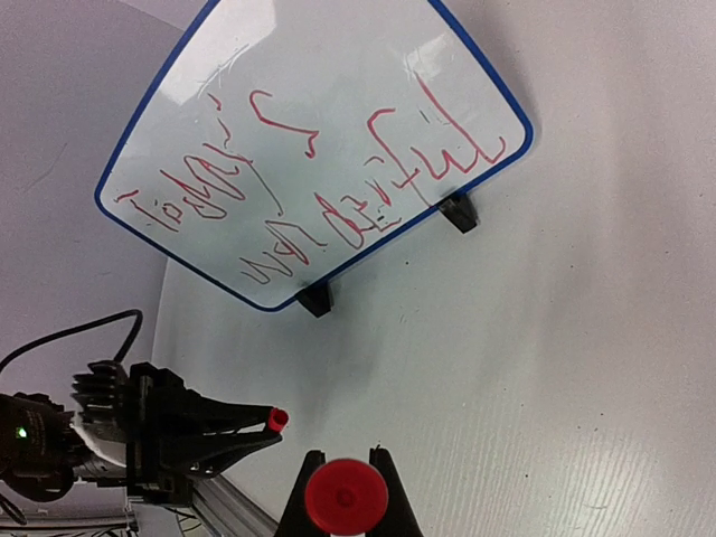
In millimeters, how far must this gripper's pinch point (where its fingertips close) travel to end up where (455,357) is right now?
188

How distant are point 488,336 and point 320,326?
168 millimetres

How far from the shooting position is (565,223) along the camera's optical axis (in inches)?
8.94

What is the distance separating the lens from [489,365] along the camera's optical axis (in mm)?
247

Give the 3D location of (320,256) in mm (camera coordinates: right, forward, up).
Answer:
(-24, 321, 12)

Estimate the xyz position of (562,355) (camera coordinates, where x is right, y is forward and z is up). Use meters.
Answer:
(0.135, 0.214, -0.053)

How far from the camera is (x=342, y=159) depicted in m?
0.250

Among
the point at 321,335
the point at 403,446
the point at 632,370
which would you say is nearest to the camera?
the point at 632,370

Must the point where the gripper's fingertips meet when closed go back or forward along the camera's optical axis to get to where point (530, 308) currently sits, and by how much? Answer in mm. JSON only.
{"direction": "forward", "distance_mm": 141}

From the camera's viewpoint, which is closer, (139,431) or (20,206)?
(139,431)

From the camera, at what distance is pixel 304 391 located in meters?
0.365

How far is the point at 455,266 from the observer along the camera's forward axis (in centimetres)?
27.9

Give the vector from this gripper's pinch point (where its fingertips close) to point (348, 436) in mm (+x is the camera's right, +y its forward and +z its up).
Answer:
(-3, 223, -94)

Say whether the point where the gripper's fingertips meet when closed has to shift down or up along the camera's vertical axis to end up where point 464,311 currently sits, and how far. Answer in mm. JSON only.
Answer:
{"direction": "up", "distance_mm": 22}

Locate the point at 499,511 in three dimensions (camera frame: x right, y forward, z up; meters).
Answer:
(0.103, 0.216, -0.166)

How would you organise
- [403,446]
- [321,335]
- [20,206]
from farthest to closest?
[20,206] → [321,335] → [403,446]

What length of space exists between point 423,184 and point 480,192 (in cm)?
4.9

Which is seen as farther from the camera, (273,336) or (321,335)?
(273,336)

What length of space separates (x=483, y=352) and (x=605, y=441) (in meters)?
0.105

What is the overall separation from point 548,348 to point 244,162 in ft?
0.785

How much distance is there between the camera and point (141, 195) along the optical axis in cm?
27.8

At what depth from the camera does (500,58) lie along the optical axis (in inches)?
10.92

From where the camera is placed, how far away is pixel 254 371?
426 mm

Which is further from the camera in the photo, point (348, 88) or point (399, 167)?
point (399, 167)

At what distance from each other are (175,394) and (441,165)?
23.8 centimetres

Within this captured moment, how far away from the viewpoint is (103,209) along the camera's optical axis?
0.287 metres

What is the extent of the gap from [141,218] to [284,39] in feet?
0.648
